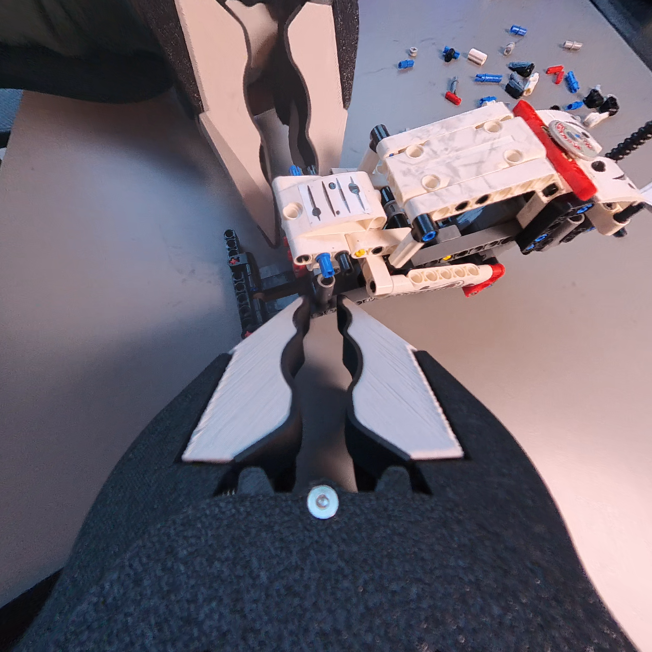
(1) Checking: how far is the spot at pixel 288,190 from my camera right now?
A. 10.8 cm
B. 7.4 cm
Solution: A
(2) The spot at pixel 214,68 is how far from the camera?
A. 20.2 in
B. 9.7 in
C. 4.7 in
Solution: C
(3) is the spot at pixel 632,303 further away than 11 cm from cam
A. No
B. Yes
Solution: B
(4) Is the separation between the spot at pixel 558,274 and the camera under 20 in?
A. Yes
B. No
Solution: A
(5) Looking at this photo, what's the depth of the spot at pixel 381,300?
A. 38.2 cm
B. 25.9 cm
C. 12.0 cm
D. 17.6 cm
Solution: D
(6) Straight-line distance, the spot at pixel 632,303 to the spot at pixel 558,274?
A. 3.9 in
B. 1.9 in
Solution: B
